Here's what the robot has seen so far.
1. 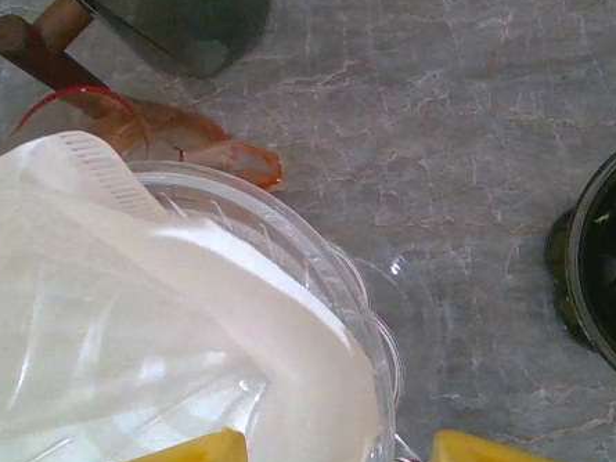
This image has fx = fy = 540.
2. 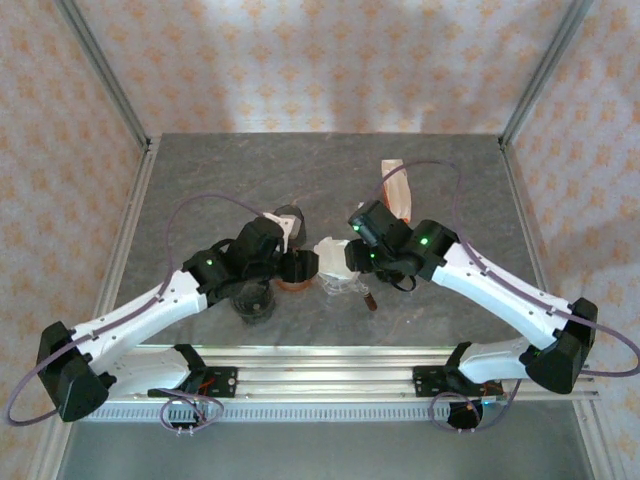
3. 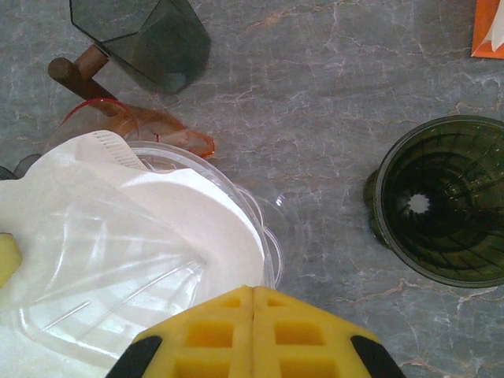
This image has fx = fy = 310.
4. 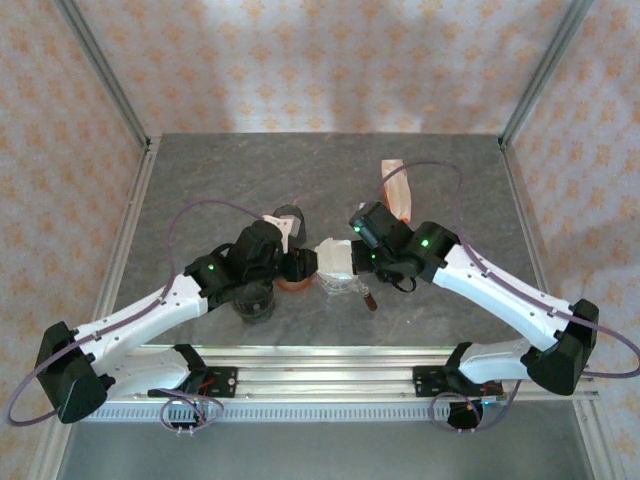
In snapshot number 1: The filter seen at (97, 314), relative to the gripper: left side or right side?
Left.
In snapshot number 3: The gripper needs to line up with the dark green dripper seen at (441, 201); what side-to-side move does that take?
Right: 0.155 m.
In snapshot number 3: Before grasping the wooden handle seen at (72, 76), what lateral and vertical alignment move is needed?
Left: 0.145 m and up: 0.045 m.
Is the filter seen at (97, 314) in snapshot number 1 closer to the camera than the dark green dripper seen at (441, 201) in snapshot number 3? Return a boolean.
True
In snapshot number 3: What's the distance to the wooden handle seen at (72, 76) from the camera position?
0.241 m.
